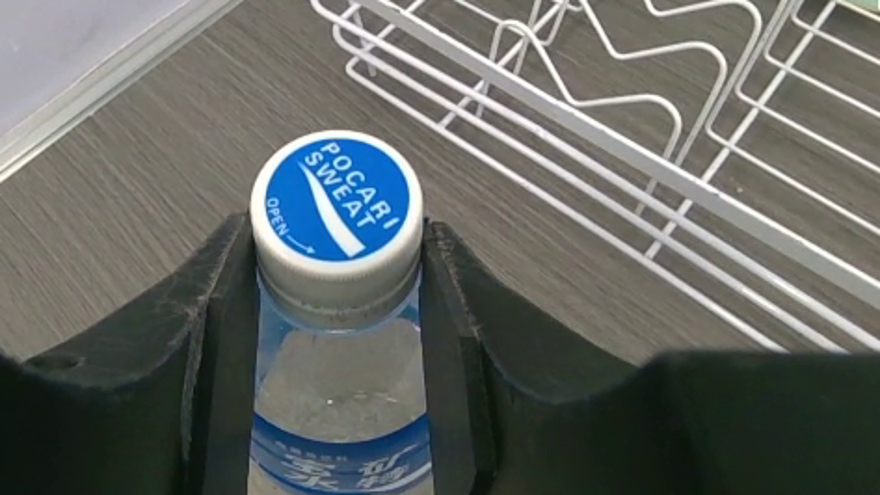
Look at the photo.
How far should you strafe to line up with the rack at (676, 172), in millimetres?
Just about 102 mm right.

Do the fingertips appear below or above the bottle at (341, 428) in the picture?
The fingertips appear above the bottle at (341, 428) in the picture.

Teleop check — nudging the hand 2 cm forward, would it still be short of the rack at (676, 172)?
Yep

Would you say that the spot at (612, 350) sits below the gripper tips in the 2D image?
Yep.

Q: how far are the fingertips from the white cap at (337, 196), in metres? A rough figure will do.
Approximately 0.03 m.

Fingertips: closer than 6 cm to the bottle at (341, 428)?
Yep

